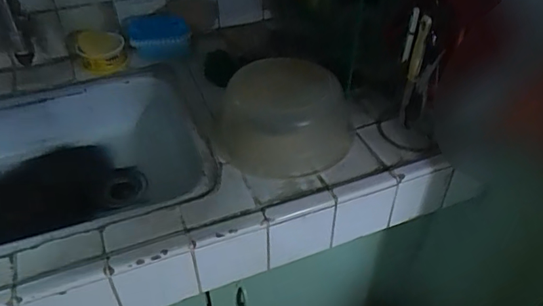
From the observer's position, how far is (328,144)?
0.73 meters

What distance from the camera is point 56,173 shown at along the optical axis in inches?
37.70

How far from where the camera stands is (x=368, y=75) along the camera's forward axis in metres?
0.84

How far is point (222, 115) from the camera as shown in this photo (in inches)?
31.89

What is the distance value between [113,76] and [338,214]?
0.58 meters

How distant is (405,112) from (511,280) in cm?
63.6

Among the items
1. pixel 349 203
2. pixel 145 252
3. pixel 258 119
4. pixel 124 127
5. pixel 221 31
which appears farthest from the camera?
pixel 221 31

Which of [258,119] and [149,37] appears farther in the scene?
[149,37]

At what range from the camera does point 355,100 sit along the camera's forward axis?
2.796 feet

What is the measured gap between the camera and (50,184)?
3.109 feet

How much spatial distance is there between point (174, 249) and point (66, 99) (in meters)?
0.52

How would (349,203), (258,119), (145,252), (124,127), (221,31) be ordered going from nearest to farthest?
(145,252)
(349,203)
(258,119)
(124,127)
(221,31)

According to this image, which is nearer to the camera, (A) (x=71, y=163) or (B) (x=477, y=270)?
(A) (x=71, y=163)

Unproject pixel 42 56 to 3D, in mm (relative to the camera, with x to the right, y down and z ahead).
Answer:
(-538, -226, 1086)

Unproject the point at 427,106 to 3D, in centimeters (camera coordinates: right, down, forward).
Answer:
(24.9, -7.5, 73.4)

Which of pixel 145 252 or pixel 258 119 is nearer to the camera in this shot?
pixel 145 252

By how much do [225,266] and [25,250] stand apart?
277 millimetres

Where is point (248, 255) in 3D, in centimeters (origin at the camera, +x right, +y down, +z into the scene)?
(-3.5, 15.1, 68.5)

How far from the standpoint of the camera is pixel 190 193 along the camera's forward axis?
71.0 centimetres

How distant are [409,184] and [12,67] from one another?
2.921 ft

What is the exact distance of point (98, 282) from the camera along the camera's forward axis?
60.1 centimetres

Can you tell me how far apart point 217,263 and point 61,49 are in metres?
0.68

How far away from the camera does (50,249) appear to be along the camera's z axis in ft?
2.11
